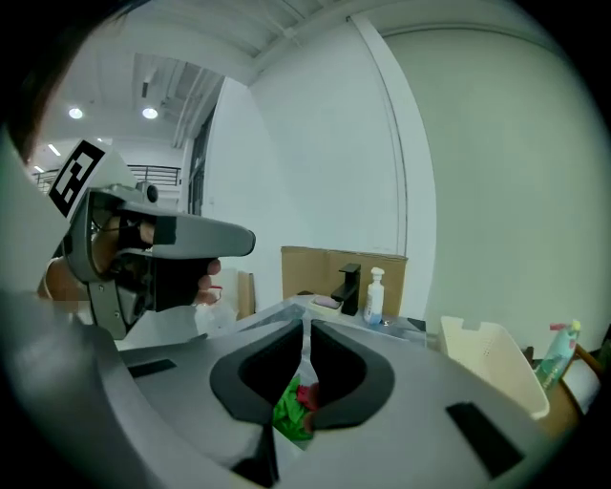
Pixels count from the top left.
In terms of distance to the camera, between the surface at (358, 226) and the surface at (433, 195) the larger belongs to the surface at (358, 226).
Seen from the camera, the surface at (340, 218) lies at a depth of 58.8 cm.
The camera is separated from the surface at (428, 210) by 36.6 cm.
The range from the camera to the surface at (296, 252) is 72.5 cm.
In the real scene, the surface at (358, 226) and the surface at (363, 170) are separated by 22.8 cm, point to point.
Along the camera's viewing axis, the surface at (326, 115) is 56.9 cm out.
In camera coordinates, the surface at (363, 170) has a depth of 50.9 cm.
